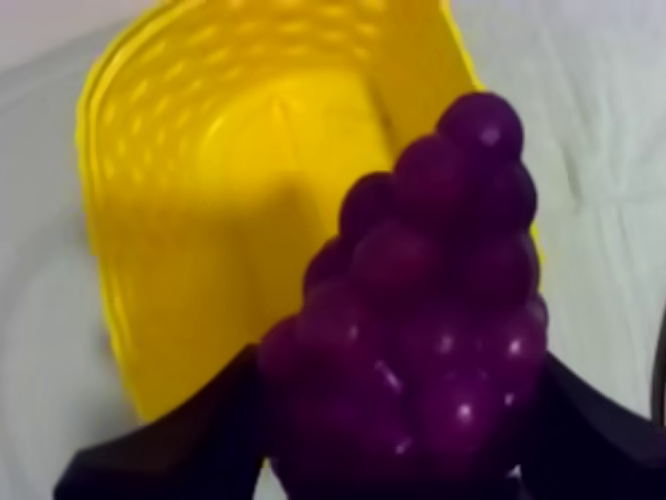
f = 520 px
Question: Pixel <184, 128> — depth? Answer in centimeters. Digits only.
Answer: 32.0

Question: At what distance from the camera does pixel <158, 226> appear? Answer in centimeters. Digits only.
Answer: 28.8

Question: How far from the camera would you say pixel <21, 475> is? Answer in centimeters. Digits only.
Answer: 34.1

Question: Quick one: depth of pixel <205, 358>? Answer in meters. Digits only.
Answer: 0.273

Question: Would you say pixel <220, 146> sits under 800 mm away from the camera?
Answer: Yes.

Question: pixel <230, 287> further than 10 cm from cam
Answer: Yes.

